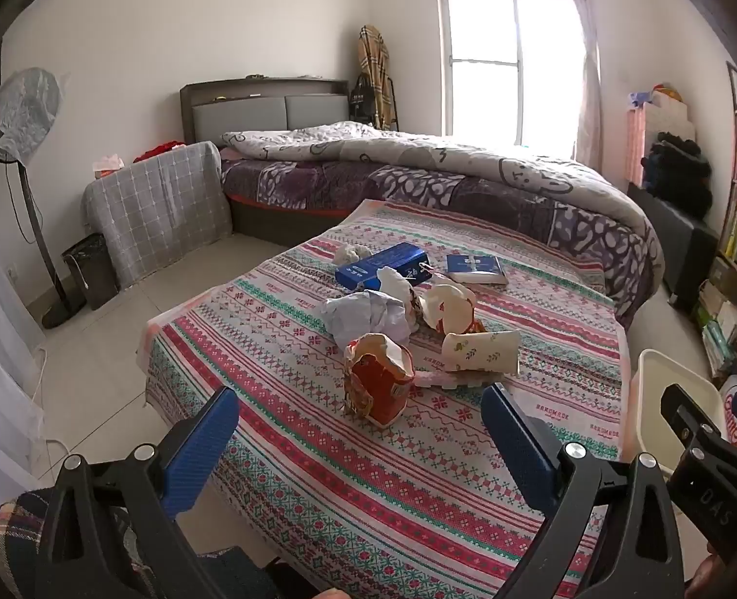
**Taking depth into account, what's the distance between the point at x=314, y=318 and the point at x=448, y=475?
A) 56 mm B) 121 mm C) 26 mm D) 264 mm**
D)

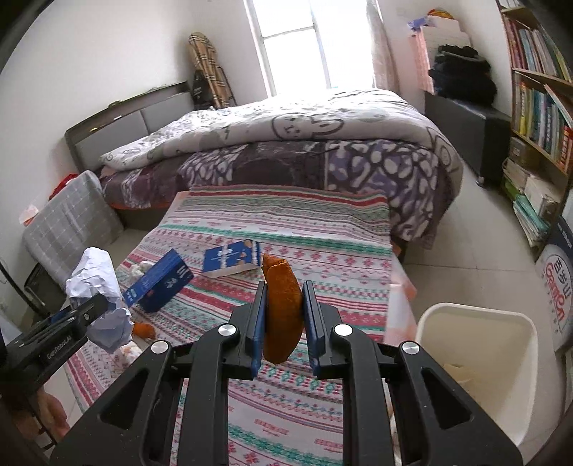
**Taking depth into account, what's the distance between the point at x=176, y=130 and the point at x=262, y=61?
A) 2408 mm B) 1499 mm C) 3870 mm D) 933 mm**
B)

